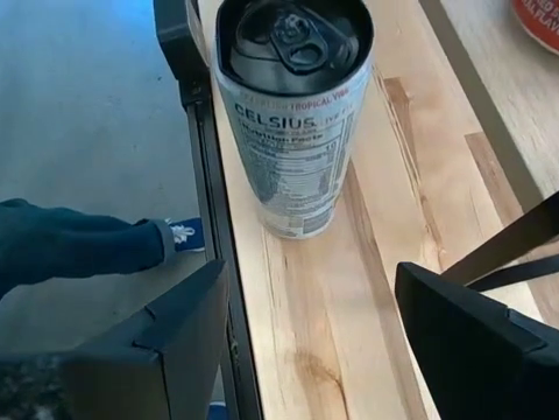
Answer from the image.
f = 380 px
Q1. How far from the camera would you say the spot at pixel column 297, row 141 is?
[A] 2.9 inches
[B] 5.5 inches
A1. [B]

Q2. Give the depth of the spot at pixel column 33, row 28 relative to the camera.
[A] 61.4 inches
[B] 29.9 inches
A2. [A]

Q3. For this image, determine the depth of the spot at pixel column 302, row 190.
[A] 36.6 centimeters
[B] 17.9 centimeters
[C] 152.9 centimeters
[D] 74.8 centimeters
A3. [B]

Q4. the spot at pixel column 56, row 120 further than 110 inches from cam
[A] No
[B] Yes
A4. [A]

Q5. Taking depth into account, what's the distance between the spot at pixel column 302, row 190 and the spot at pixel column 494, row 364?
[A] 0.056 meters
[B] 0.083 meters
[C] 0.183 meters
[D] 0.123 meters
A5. [D]

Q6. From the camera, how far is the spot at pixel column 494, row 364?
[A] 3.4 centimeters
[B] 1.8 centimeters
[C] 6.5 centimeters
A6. [C]

